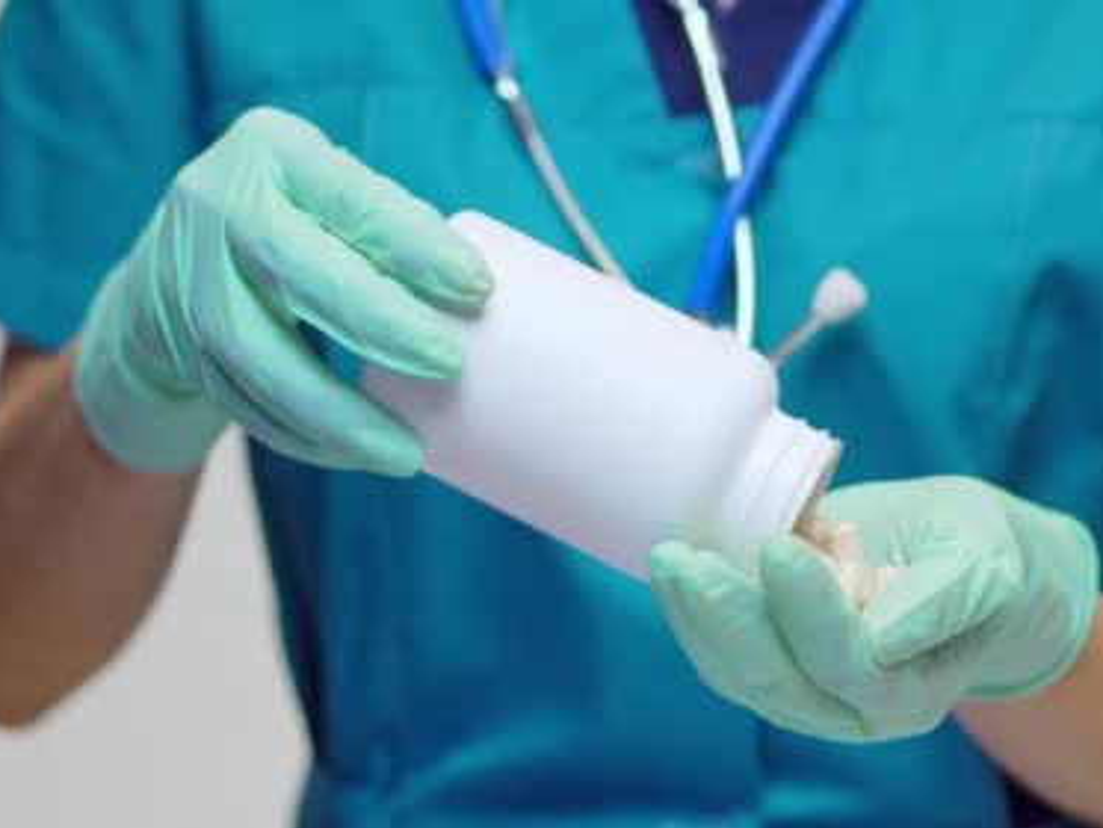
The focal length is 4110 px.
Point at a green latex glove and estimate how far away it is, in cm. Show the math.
Position in the image: (912, 631)
Edges: (681, 643), (1095, 578)
Apparent size = √((1095 − 681)² + (643 − 578)²) = 419 px
Physical size ≈ 12.5 cm
Depth = focal length × physical size / apparent size = 4110 × 12.5 / 419 = 122.6 cm
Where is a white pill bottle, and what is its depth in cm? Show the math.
Position in the image: (607, 415)
Edges: (371, 368), (814, 498)
Apparent size = √((814 − 371)² + (498 − 368)²) = 462 px
Physical size ≈ 13.3 cm
Depth = focal length × physical size / apparent size = 4110 × 13.3 / 462 = 118.3 cm
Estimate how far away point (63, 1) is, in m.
1.514
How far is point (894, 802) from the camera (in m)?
1.408
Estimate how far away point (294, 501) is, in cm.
146.4
